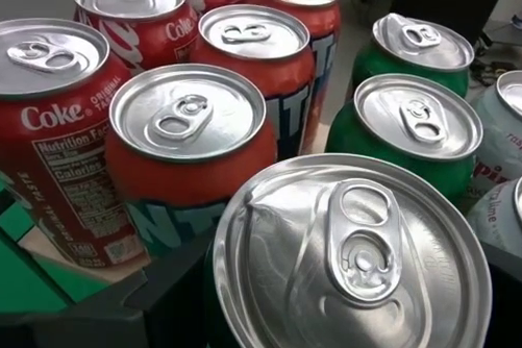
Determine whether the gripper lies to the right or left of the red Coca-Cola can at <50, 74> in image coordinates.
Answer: Right.
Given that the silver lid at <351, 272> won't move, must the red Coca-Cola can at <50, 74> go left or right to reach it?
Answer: Right.
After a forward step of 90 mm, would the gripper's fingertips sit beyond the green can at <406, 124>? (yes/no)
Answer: Yes.
